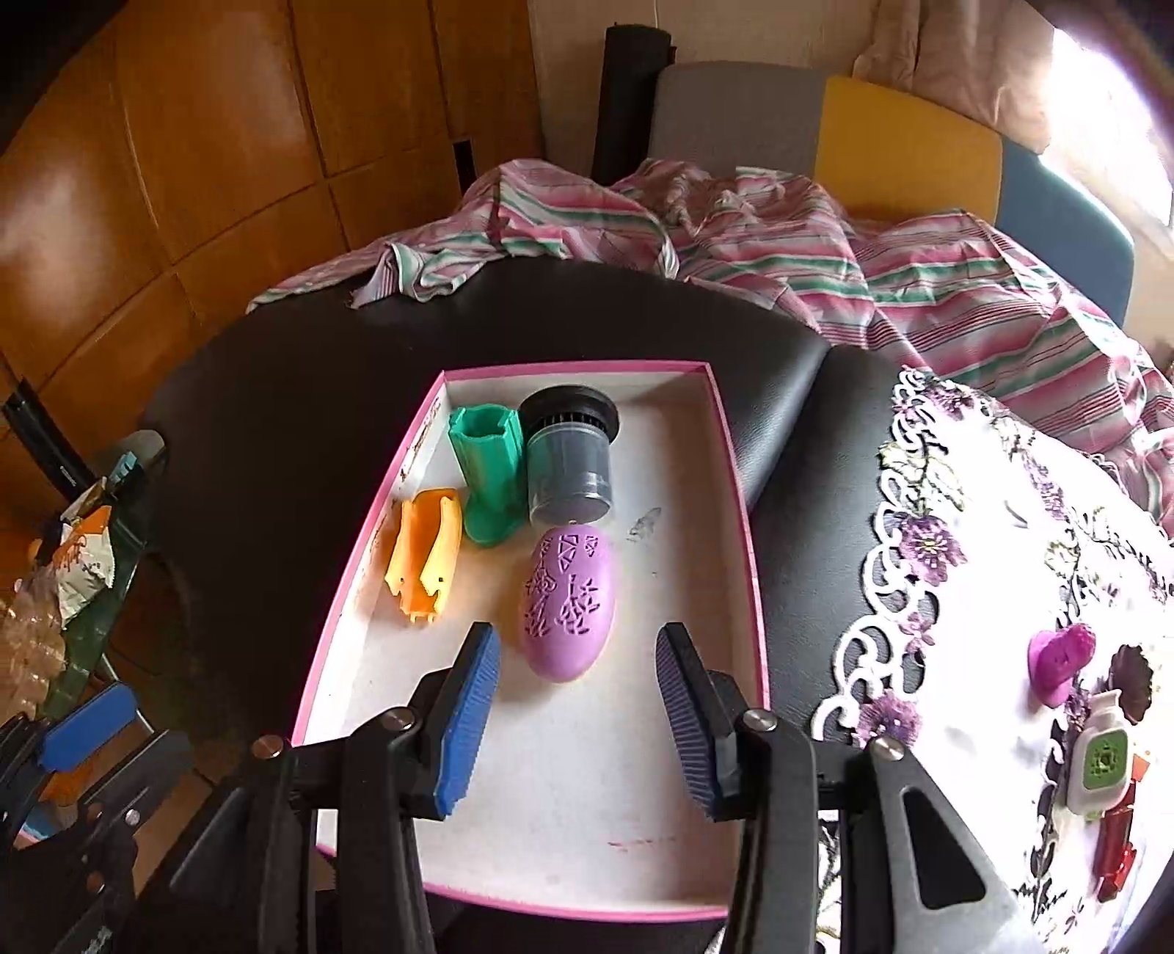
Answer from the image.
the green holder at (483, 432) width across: 0.03 m
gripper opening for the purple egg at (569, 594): 0.04 m
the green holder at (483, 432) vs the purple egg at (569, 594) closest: The purple egg
